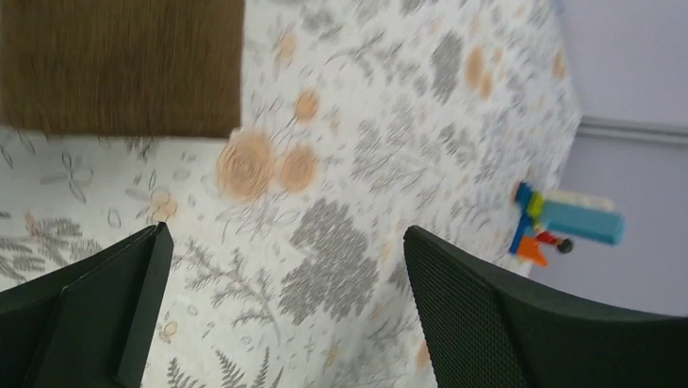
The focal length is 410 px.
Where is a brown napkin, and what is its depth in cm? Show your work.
Pixel: (122, 16)
Edges: (0, 39), (241, 43)
Apparent size = √((241 - 0)² + (43 - 39)²) = 241 px
True size ≈ 7.9 cm
Distance = focal length × true size / apparent size = 410 × 7.9 / 241 = 13.4 cm
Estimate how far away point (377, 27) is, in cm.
27.7
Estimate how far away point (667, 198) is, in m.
0.699
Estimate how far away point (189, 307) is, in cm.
21.5
